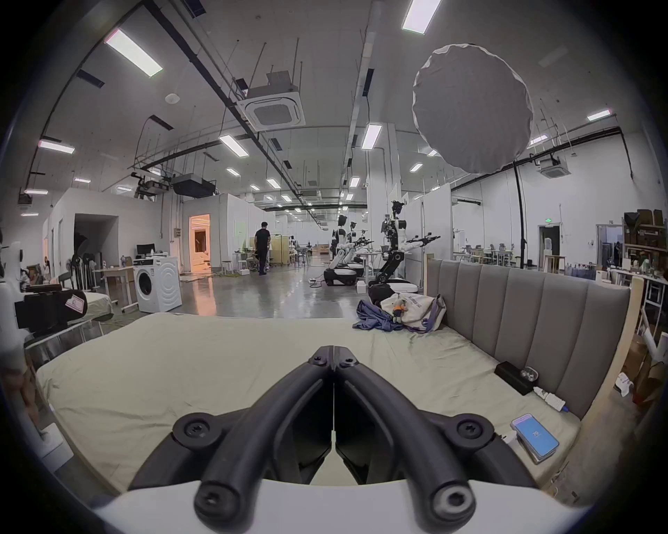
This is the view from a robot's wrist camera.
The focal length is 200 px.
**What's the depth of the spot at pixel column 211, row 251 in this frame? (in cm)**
628.8 centimeters

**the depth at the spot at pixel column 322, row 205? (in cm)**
721.9 centimeters

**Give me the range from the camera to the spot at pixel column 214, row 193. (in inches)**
252.1 inches

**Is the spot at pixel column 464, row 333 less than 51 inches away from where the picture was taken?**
yes

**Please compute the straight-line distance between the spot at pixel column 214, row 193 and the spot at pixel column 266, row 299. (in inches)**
222.7 inches

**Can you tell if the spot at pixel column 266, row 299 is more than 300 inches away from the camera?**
no

